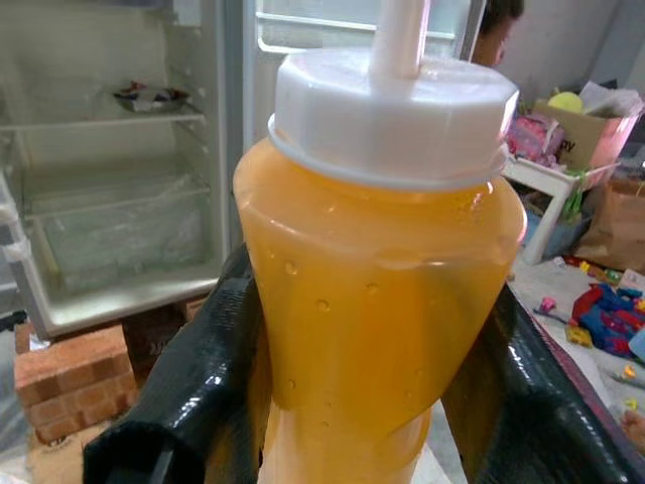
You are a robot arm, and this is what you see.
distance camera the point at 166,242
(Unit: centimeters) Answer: 103.5cm
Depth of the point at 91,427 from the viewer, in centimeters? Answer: 95.1cm
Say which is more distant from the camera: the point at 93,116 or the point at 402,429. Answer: The point at 93,116
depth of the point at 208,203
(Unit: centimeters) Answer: 103.3cm
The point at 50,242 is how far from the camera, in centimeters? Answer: 88.7cm
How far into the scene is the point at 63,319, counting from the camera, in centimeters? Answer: 90.4cm
